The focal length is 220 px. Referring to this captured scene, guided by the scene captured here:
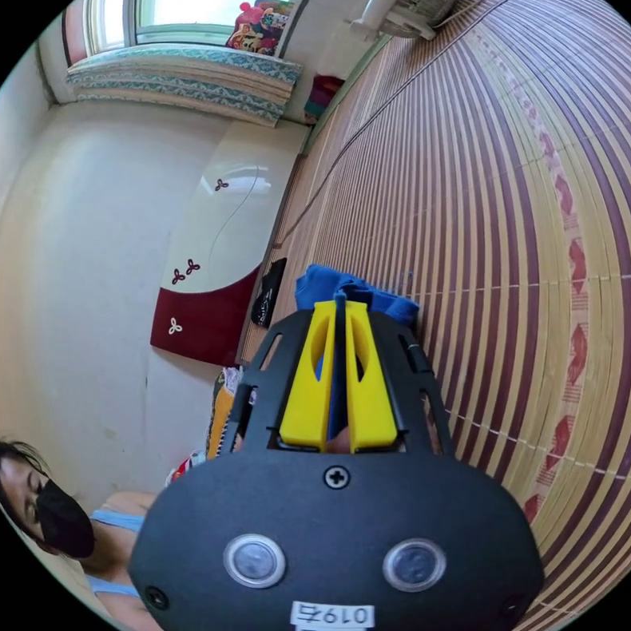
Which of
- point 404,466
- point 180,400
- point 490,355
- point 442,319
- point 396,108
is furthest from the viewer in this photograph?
point 180,400

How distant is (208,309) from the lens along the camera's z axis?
1.35 meters

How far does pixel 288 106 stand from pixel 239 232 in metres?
1.16

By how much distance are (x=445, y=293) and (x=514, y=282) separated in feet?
0.20

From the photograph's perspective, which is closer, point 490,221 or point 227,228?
point 490,221

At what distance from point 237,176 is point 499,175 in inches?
68.02

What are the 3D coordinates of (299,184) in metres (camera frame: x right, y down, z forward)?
(-0.109, -0.811, 1.257)

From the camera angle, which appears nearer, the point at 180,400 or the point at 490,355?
the point at 490,355

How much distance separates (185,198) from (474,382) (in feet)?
6.04

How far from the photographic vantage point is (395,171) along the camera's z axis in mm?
260

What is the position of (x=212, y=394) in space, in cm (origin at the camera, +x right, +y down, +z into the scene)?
(-69.4, 52.9, 136.5)

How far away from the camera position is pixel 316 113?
1.33 metres

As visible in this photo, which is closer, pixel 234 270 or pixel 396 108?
pixel 396 108

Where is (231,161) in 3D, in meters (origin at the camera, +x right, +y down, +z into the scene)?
(-0.661, -1.142, 1.390)

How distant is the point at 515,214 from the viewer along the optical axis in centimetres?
10.0

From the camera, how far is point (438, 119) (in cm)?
17.8

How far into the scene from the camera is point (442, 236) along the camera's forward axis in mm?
168

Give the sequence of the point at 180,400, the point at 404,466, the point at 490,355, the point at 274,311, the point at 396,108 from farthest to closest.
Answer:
1. the point at 180,400
2. the point at 274,311
3. the point at 396,108
4. the point at 490,355
5. the point at 404,466

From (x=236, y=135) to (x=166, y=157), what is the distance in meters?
0.61

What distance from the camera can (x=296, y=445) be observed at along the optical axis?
0.06m

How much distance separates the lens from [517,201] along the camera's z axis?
3.87 inches

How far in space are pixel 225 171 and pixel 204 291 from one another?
90.1cm

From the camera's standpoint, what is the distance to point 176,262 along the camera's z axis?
131.8 cm
